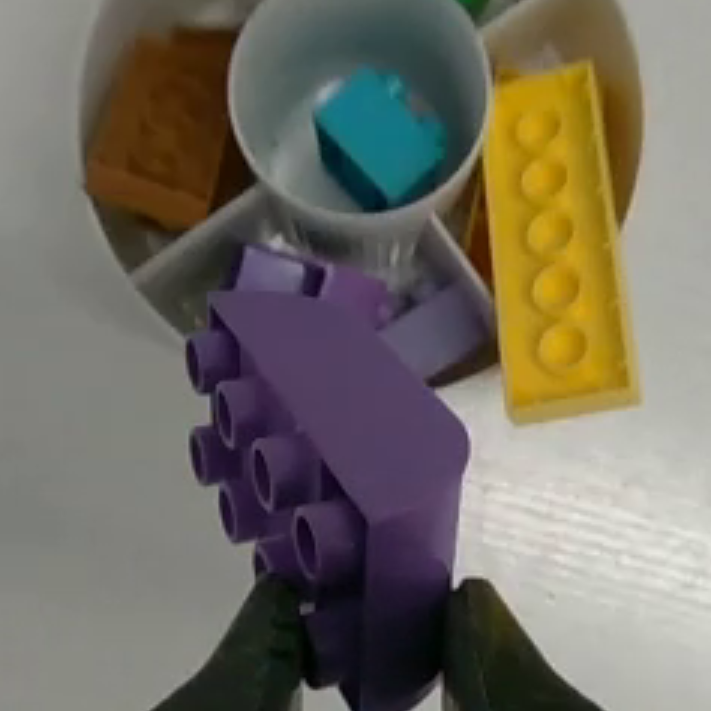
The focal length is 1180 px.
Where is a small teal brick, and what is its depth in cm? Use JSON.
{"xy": [376, 133], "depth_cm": 30.6}
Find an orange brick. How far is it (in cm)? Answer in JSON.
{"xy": [169, 127], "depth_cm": 31.0}
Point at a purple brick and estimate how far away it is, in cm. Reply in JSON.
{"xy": [316, 445], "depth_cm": 13.5}
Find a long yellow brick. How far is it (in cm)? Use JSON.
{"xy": [565, 247], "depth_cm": 29.6}
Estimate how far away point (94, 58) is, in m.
0.305
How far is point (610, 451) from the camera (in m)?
0.400
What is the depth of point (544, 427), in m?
0.399
